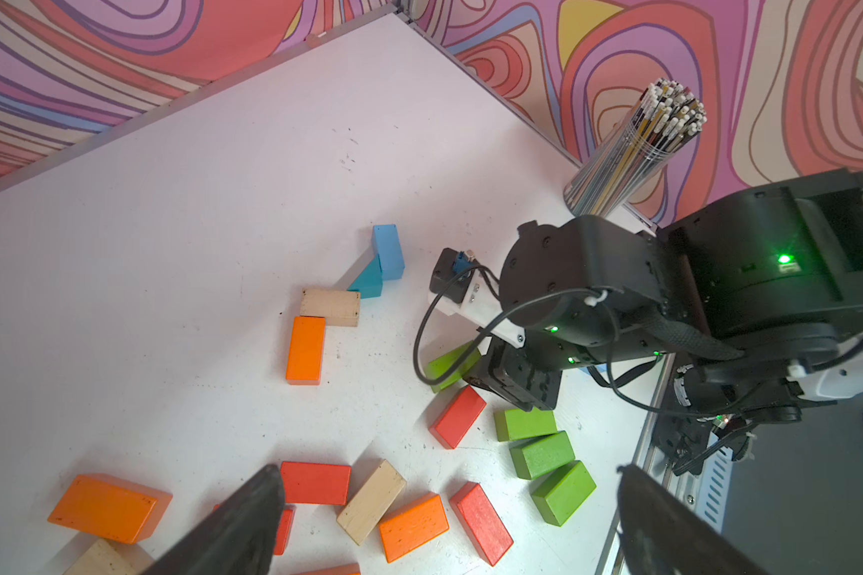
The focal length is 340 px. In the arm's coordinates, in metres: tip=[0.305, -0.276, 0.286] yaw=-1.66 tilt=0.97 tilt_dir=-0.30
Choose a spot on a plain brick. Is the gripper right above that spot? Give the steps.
Plain brick: pixel (330, 308)
Spot straight below the gripper: (368, 476)
Error right in the picture ≈ -0.054 m
Error up in the picture ≈ 0.148 m
Picture right, in the arm's axes = (cos(yaw), sin(yaw)) = (cos(-1.66), sin(-1.66)) = (-0.089, -0.996)
Picture up, in the arm's axes = (-sin(yaw), cos(yaw)) = (0.996, -0.089)
Move = error right × picture right + error up × picture up = -0.054 × (-0.089, -0.996) + 0.148 × (0.996, -0.089) = (0.152, 0.041) m
Goal = tip + move = (0.305, -0.276) + (0.152, 0.041) = (0.457, -0.235) m
Length of the move = √(0.152² + 0.041²) = 0.157 m
Lined up (within 0.02 m)? 0.157 ≥ 0.02, so no
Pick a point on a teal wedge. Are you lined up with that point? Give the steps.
Teal wedge: pixel (367, 280)
Spot straight below the gripper: (368, 476)
Error right in the picture ≈ -0.021 m
Error up in the picture ≈ 0.182 m
Picture right, in the arm's axes = (cos(yaw), sin(yaw)) = (cos(-1.66), sin(-1.66)) = (-0.089, -0.996)
Picture up, in the arm's axes = (-sin(yaw), cos(yaw)) = (0.996, -0.089)
Move = error right × picture right + error up × picture up = -0.021 × (-0.089, -0.996) + 0.182 × (0.996, -0.089) = (0.183, 0.005) m
Goal = tip + move = (0.305, -0.276) + (0.183, 0.005) = (0.488, -0.271) m
Length of the move = √(0.183² + 0.005²) = 0.183 m
Lined up (within 0.02 m)? 0.183 ≥ 0.02, so no
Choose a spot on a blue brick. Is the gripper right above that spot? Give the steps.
Blue brick: pixel (388, 252)
Spot straight below the gripper: (368, 476)
Error right in the picture ≈ -0.001 m
Error up in the picture ≈ 0.221 m
Picture right, in the arm's axes = (cos(yaw), sin(yaw)) = (cos(-1.66), sin(-1.66)) = (-0.089, -0.996)
Picture up, in the arm's axes = (-sin(yaw), cos(yaw)) = (0.996, -0.089)
Move = error right × picture right + error up × picture up = -0.001 × (-0.089, -0.996) + 0.221 × (0.996, -0.089) = (0.220, -0.019) m
Goal = tip + move = (0.305, -0.276) + (0.220, -0.019) = (0.525, -0.295) m
Length of the move = √(0.220² + (-0.019)²) = 0.221 m
Lined up (within 0.02 m)? 0.221 ≥ 0.02, so no
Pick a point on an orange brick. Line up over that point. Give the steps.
Orange brick: pixel (305, 350)
Spot straight below the gripper: (368, 476)
Error right in the picture ≈ -0.072 m
Error up in the picture ≈ 0.103 m
Picture right, in the arm's axes = (cos(yaw), sin(yaw)) = (cos(-1.66), sin(-1.66)) = (-0.089, -0.996)
Picture up, in the arm's axes = (-sin(yaw), cos(yaw)) = (0.996, -0.089)
Move = error right × picture right + error up × picture up = -0.072 × (-0.089, -0.996) + 0.103 × (0.996, -0.089) = (0.109, 0.063) m
Goal = tip + move = (0.305, -0.276) + (0.109, 0.063) = (0.414, -0.213) m
Length of the move = √(0.109² + 0.063²) = 0.126 m
Already lined up (within 0.02 m)? 0.126 ≥ 0.02, so no
